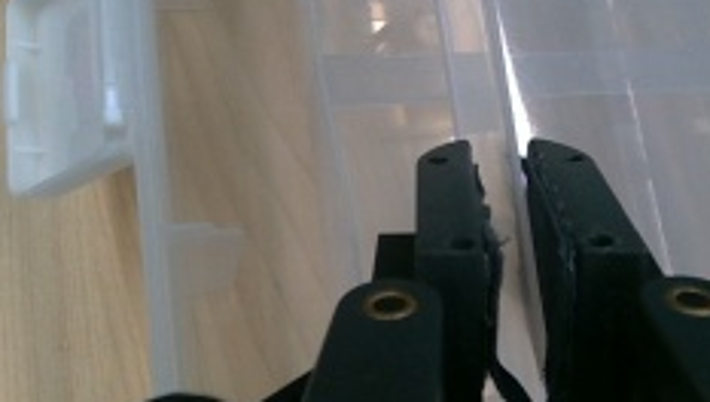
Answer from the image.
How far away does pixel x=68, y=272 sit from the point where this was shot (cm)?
Approximately 25.4 centimetres.
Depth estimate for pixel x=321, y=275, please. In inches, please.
Approximately 10.6 inches.
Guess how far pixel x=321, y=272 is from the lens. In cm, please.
Approximately 27.0 centimetres.
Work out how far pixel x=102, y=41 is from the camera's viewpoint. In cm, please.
Approximately 17.7 centimetres.
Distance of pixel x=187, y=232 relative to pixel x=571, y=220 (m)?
Approximately 0.106 metres.
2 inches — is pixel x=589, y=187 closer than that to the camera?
No.
